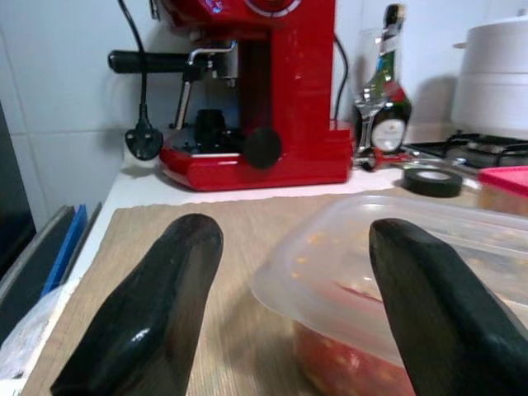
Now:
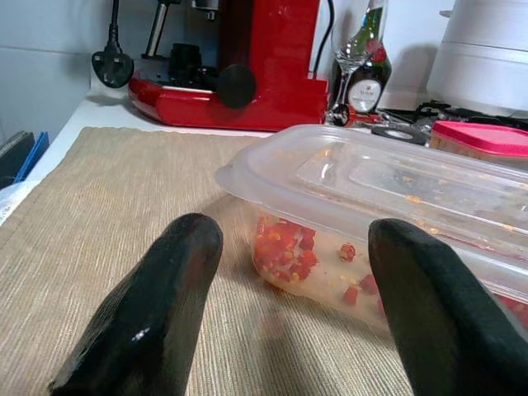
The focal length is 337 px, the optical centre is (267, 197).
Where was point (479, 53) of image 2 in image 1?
[503, 80]
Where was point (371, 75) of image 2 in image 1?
[393, 114]
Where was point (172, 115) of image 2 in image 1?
[202, 181]
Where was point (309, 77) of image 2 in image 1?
[331, 127]
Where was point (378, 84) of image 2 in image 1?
[401, 122]
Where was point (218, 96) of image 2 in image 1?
[245, 158]
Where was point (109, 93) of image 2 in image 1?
[141, 164]
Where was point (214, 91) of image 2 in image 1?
[241, 153]
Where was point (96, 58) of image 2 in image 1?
[129, 136]
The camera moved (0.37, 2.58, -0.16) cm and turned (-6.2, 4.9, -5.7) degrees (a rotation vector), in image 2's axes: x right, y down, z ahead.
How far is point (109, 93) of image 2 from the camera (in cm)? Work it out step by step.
In image 1: (141, 164)
Lens distortion: small
With the camera's turn undone = (141, 164) rotated by (6.2, -4.9, 5.7) degrees = (110, 110)
Shift in y = 110 − 93 = 17 px
Pixels from centre = 110 − 197 = -87 px
Depth = (focal length × move down − pixels from centre × move ahead) / shift = (337 × 2.58 − (-87) × (-0.16)) / 17 = (869.46 − 13.92) / 17 = 855.54 / 17 = 50.3 cm
